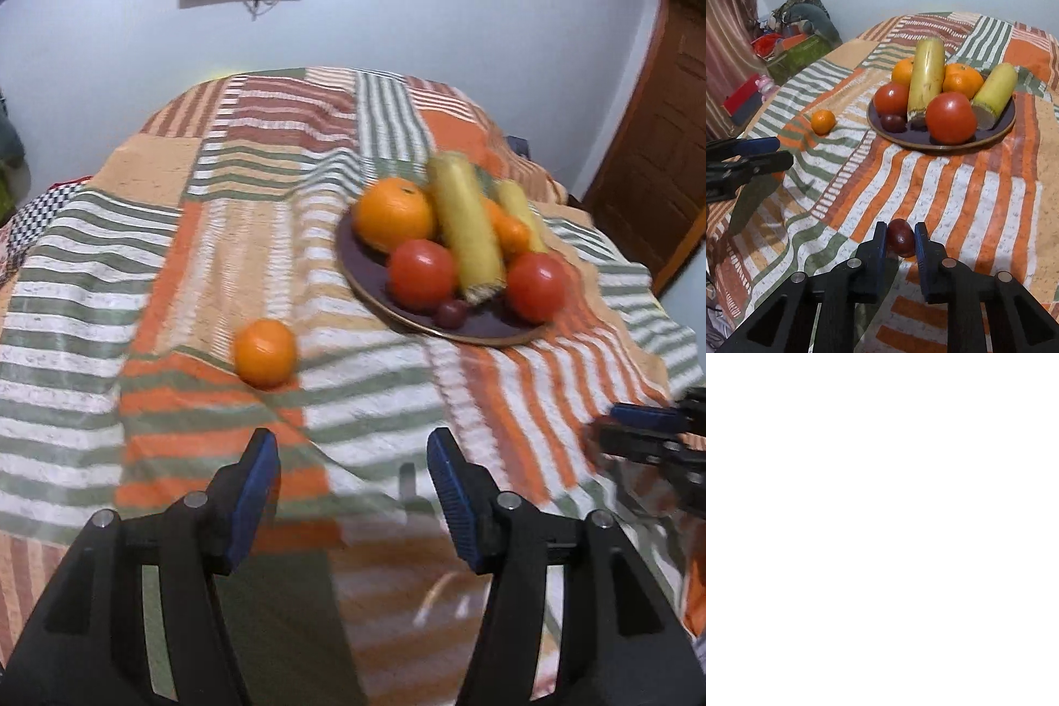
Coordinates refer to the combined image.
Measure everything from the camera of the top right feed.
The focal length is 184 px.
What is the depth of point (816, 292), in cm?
5.9
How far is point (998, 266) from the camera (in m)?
0.097
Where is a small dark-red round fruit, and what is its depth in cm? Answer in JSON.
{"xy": [901, 238], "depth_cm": 11.6}
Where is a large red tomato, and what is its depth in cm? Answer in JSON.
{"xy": [951, 117], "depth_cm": 14.2}
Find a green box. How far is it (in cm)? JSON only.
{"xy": [797, 54], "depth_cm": 97.0}
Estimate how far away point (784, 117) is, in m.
0.300
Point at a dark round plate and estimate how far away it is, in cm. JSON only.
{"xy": [1004, 121], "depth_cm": 16.7}
